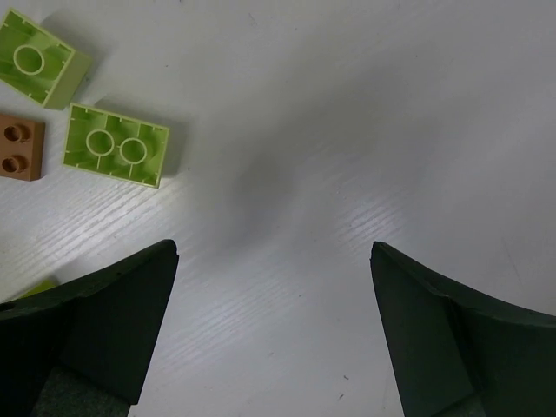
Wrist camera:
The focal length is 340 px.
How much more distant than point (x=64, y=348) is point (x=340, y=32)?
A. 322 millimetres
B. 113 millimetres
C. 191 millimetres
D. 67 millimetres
B
